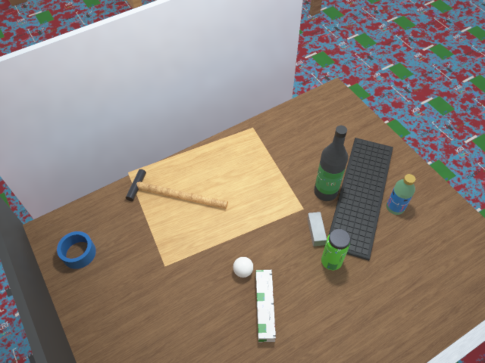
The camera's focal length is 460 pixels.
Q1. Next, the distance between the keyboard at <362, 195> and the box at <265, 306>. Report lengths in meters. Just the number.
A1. 0.48

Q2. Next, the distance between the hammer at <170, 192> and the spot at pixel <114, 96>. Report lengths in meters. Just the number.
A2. 0.42

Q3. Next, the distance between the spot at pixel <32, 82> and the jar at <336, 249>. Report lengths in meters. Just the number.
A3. 1.02

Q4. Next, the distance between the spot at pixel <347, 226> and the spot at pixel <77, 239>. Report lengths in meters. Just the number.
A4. 0.80

